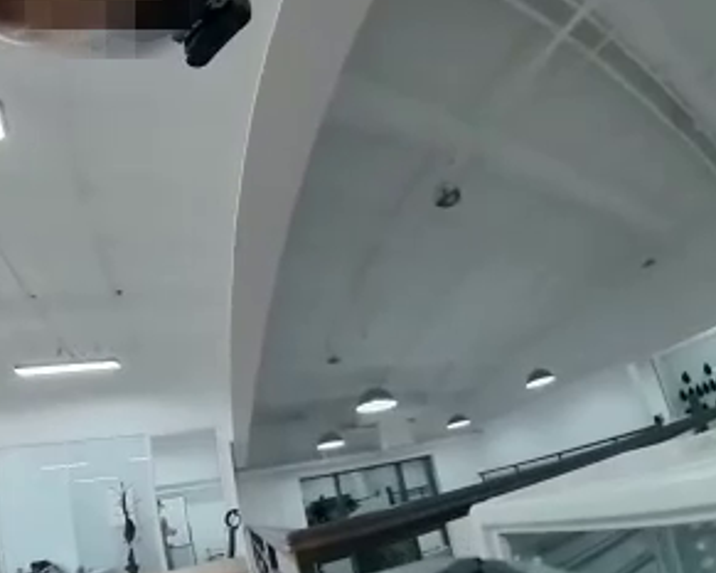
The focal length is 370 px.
### i need the depth for the surface at (335, 552)
Use feet. Digits only.
2.5

### Can you tell how much farther the camera is from the surface at (508, 136) than from the surface at (579, 75) (feet)? Digits only.
1.8

### whats closer to the camera the surface at (643, 111) or the surface at (274, 143)
surface at (274, 143)

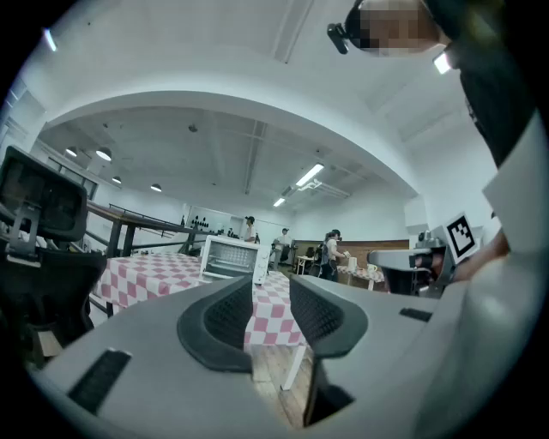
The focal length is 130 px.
### i need the depth for the surface at (278, 158)
Use feet. Digits only.
11.7

### Can you tell how much farther the camera is from the surface at (344, 208) than from the surface at (315, 132) (feet)? Digits only.
8.6

### whats closer to the camera the surface at (381, 224) or the surface at (309, 167)
surface at (381, 224)

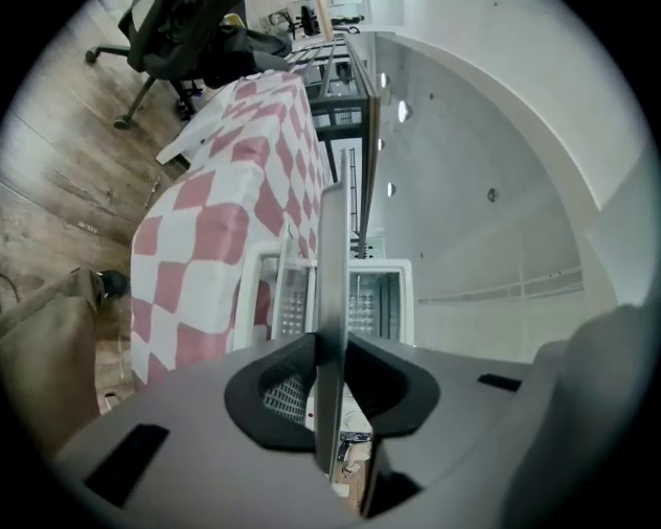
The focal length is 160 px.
### i need the depth for the surface at (439, 293)
Use feet. Digits only.
13.6

### Can you tell how much farther the camera is from the surface at (460, 327) than from the surface at (295, 160) (feet)? Digits only.
8.6

### whats closer to the camera the surface at (232, 205) or the surface at (447, 242)
surface at (232, 205)

